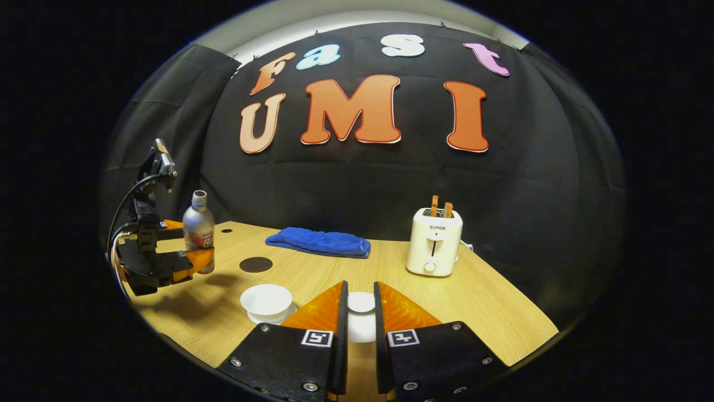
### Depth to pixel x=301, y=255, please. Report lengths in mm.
507 millimetres

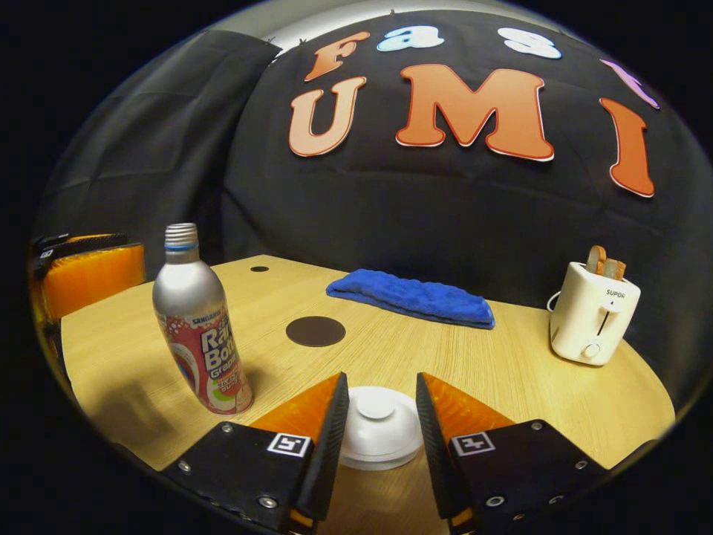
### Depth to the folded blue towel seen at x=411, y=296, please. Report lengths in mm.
469 millimetres

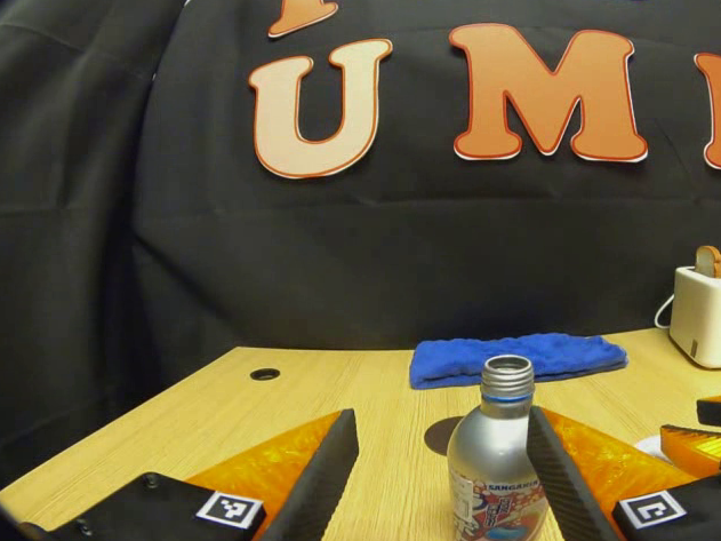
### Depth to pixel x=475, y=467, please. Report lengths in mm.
154 millimetres

